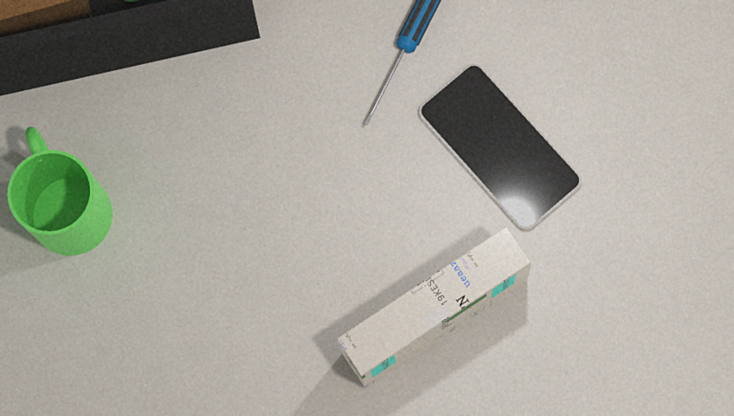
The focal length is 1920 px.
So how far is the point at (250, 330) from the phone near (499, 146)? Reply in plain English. Close to 0.28 metres.
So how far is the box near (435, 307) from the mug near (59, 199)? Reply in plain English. Close to 0.37 metres.
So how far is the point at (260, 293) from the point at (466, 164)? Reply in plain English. Close to 0.22 metres.
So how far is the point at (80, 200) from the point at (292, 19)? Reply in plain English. Close to 0.26 metres.
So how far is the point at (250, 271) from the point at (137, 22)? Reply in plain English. Close to 0.25 metres.
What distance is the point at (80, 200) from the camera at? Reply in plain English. It's 1.76 metres away.
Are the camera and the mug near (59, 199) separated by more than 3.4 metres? No.
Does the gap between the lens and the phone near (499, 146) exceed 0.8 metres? Yes.
